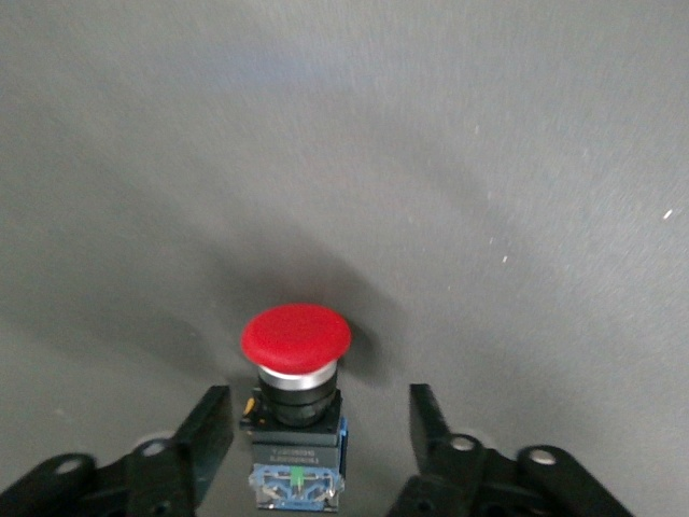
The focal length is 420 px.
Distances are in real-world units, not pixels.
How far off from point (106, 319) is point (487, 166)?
165 mm

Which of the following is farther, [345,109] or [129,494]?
[345,109]

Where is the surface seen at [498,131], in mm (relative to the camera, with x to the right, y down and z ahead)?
(53, -46, 145)

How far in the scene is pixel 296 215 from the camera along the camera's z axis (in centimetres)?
15.8

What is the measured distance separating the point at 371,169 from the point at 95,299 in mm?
126

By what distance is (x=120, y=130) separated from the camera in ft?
0.494

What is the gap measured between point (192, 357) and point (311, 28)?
13.7 centimetres

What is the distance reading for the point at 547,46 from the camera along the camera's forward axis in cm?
13.6

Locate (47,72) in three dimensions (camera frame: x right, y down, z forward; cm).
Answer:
(-10.5, -6.7, 14.5)

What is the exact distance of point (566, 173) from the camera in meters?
0.149

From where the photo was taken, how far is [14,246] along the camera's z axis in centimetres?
16.6

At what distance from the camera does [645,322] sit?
0.165 m

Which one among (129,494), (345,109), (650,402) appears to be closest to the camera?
(129,494)

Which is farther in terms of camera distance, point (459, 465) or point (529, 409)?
point (529, 409)

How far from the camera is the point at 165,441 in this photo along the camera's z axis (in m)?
0.116

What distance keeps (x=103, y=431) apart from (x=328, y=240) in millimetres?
141

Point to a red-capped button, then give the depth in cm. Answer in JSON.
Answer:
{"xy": [296, 367], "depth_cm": 13.7}

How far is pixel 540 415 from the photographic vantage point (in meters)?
0.181
